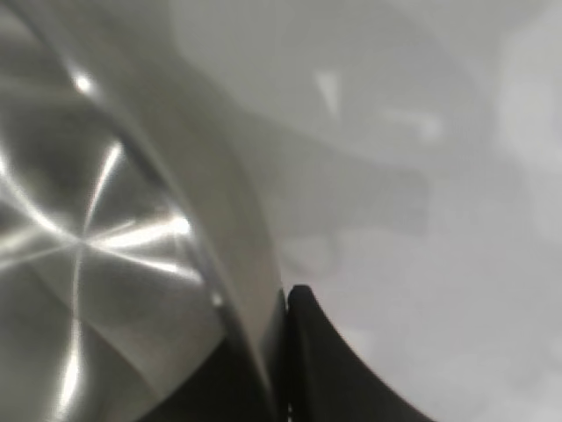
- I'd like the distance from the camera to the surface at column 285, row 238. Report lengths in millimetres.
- 176 millimetres
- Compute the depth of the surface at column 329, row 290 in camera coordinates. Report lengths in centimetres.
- 17.8 centimetres
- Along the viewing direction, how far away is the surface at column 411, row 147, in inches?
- 6.1 inches
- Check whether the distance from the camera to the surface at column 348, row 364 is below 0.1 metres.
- yes
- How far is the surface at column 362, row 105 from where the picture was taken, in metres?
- 0.155 metres
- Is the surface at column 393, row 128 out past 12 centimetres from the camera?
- yes
